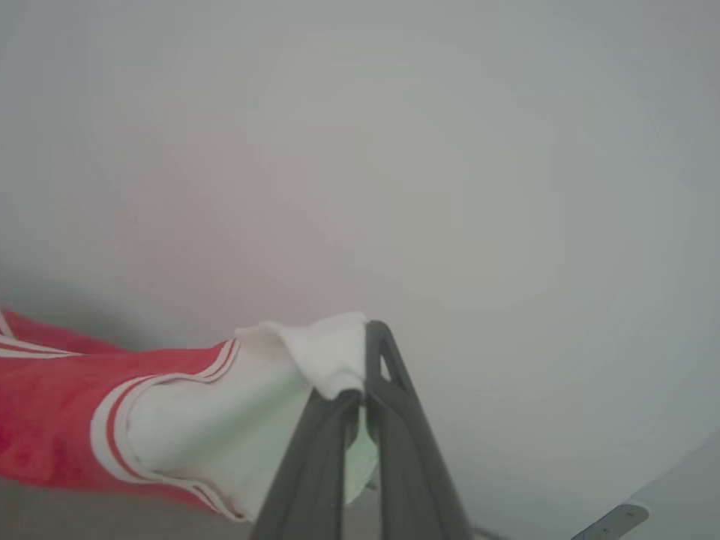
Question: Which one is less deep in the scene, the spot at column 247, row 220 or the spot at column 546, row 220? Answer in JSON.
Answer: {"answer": "spot at column 546, row 220"}

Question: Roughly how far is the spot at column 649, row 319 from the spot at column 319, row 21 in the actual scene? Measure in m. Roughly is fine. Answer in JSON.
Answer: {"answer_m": 0.35}

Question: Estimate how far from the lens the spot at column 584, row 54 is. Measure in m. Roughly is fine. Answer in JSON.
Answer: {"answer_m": 0.24}

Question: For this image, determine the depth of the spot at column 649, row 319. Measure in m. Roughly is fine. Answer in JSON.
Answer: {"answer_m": 0.32}

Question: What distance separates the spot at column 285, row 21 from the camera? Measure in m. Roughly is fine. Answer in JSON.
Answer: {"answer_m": 0.26}

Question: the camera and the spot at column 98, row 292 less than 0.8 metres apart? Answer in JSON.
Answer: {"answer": true}

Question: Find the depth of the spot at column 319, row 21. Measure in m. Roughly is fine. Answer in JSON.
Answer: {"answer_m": 0.26}

